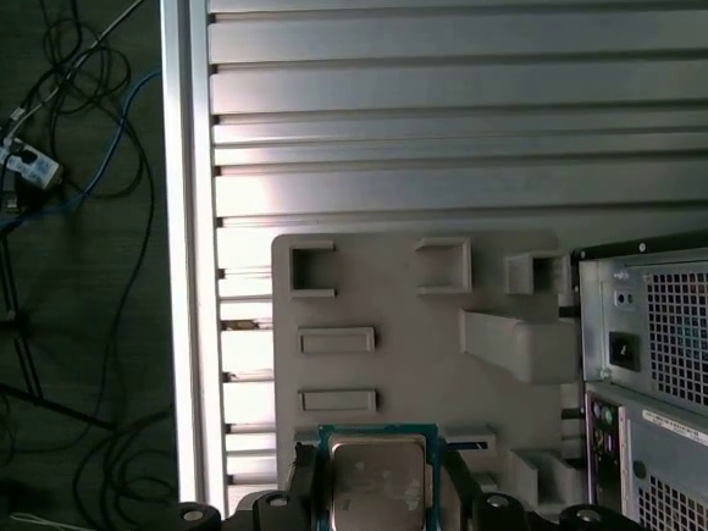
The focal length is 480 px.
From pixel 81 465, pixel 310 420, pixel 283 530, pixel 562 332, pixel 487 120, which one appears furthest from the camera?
pixel 81 465

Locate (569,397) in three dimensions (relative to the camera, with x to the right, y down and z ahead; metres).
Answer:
(0.168, 0.103, 0.374)

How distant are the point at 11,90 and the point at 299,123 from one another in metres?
1.205

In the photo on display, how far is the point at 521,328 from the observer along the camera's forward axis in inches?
9.15

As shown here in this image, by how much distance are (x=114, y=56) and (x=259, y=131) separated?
1076 millimetres

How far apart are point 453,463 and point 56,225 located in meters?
1.315

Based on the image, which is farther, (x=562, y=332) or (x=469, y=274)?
(x=469, y=274)

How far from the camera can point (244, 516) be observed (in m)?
0.109

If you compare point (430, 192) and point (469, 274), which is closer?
point (469, 274)

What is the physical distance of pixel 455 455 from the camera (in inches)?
5.70

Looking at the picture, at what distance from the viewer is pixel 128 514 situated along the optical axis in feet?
3.875

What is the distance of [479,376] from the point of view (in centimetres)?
36.7

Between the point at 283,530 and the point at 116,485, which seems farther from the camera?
the point at 116,485

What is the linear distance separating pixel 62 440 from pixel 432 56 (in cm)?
127.5

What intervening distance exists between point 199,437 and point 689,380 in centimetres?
33.3

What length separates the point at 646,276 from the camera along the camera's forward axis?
1.028 feet

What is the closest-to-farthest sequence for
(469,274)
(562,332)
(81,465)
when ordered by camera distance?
(562,332)
(469,274)
(81,465)

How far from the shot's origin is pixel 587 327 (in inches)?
14.46

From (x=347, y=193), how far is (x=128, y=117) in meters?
1.050

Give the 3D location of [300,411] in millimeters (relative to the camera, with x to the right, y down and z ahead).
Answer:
(-39, 109, 353)

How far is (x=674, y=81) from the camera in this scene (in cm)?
38.7

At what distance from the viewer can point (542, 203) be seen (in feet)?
1.246

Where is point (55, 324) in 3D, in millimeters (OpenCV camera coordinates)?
(-748, 147, 1182)
